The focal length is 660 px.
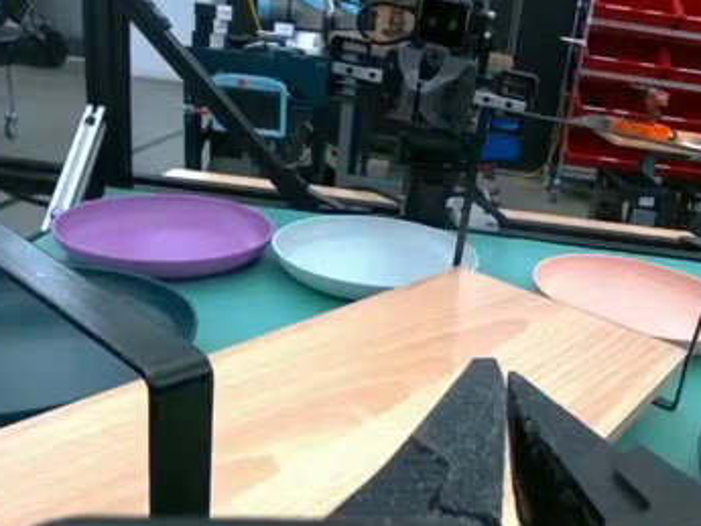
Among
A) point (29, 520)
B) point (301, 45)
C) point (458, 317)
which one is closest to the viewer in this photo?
point (29, 520)

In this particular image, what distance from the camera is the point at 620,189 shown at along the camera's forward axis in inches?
109.69

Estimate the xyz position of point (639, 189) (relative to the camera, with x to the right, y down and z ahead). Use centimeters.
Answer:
(124.2, -31.5, 270.6)

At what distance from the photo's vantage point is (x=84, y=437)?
312 millimetres

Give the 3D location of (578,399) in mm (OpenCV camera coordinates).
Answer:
(129, 77, 358)

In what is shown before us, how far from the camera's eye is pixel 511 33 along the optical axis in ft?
13.853

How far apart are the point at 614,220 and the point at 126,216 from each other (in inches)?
99.68

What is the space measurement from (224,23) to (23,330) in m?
2.515

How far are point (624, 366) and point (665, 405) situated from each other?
0.229 ft

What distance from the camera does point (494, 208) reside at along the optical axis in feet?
2.493

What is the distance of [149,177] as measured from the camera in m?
0.814

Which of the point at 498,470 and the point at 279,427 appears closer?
the point at 498,470

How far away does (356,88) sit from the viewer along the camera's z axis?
1.912 feet

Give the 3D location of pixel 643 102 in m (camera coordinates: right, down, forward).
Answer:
(1.797, -0.987, 3.857)

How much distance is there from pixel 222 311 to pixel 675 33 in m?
4.053

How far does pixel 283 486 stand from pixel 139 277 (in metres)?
0.264

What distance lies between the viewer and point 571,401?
356 millimetres

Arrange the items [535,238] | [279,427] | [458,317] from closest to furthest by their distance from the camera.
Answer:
[279,427], [458,317], [535,238]

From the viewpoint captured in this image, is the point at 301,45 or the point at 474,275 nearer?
the point at 474,275

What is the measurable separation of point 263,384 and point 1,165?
61.3 centimetres

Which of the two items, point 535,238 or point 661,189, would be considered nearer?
point 535,238

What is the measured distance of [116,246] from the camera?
0.621 meters

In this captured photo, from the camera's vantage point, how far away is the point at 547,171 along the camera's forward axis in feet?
14.189
